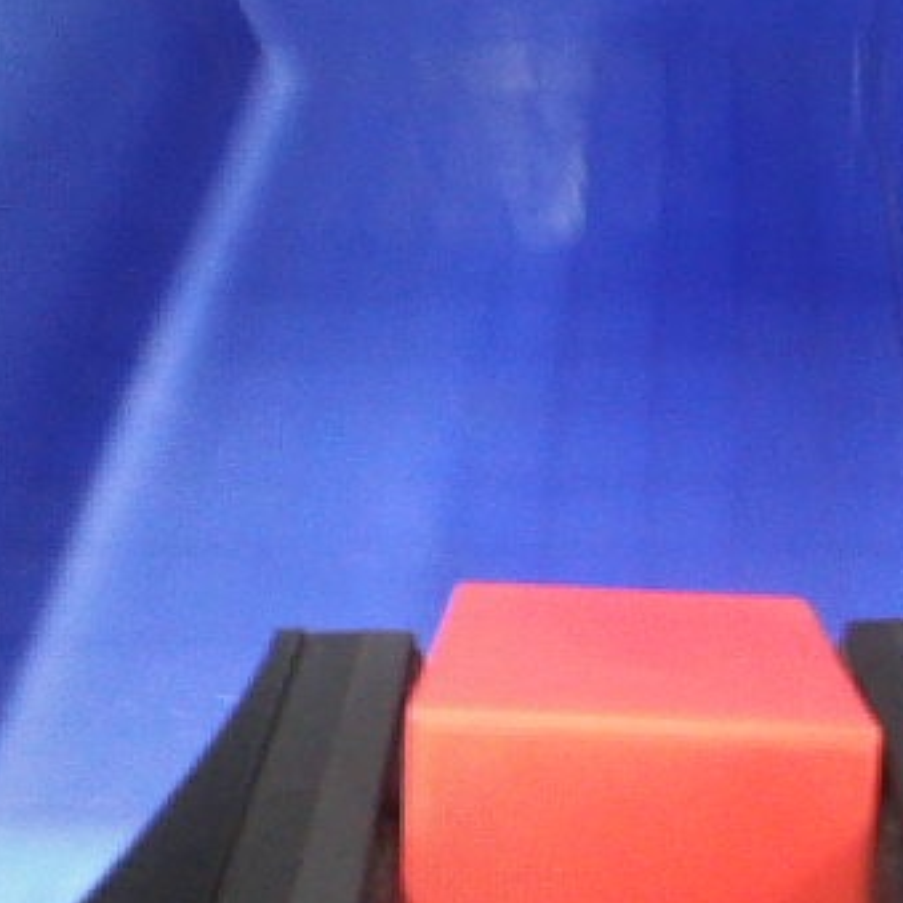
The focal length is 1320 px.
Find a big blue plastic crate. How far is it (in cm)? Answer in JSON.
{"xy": [574, 241], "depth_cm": 53.7}
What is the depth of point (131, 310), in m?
0.521
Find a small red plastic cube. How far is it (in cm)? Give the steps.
Location: (640, 800)
Edge pixels: (403, 811), (880, 811)
Apparent size = 880 - 403 = 477 px
True size ≈ 3.3 cm
Distance = focal length * true size / apparent size = 1320 * 3.3 / 477 = 9.1 cm
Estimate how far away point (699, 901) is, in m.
0.093
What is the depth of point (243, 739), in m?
0.095
